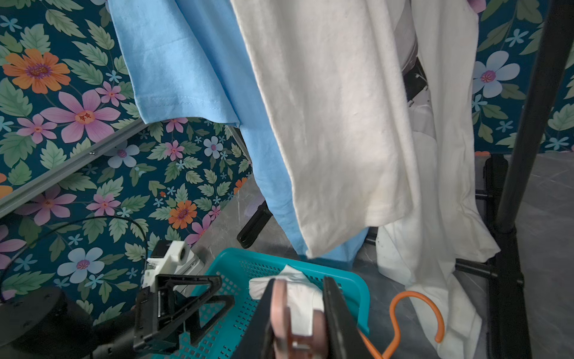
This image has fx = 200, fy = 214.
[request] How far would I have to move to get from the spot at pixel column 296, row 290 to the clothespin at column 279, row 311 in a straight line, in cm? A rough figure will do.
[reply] 33
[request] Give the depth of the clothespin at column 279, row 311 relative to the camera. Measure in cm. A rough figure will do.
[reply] 7
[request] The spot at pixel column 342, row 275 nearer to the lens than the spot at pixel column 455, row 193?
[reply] yes
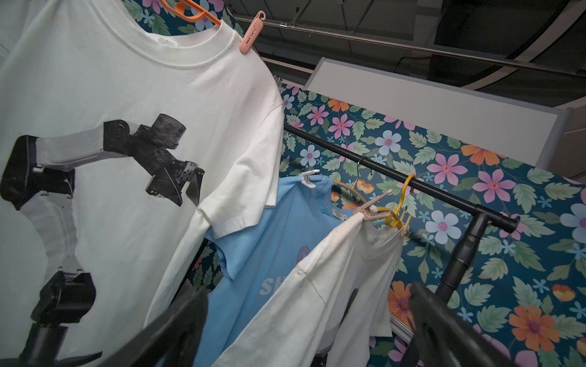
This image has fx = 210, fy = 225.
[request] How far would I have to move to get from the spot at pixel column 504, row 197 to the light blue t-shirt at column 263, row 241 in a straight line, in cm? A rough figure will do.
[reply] 64
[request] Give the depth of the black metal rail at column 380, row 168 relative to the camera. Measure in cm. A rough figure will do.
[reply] 45
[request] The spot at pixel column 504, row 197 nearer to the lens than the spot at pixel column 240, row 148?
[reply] no
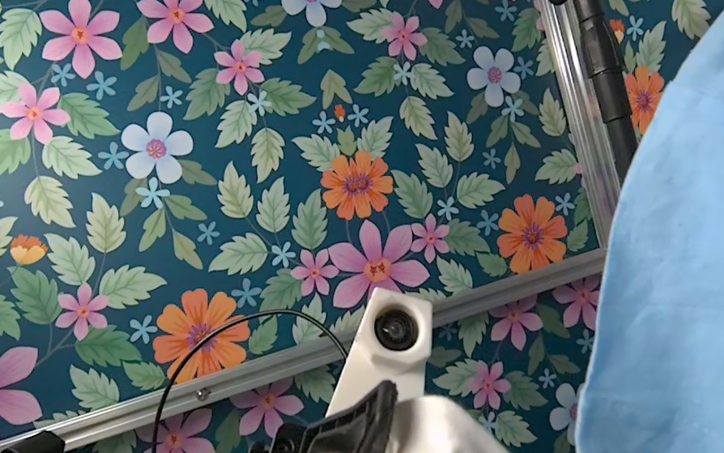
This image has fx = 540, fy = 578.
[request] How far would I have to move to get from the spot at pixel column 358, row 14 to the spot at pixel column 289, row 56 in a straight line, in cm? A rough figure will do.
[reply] 12
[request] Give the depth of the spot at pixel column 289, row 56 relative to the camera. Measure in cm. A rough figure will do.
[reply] 76
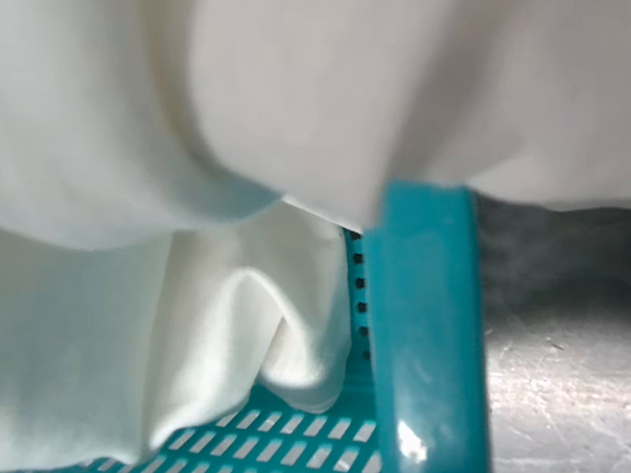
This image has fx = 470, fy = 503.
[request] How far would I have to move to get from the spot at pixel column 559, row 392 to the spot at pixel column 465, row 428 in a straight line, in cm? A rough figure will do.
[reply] 13
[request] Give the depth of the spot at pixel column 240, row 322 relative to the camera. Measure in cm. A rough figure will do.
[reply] 16
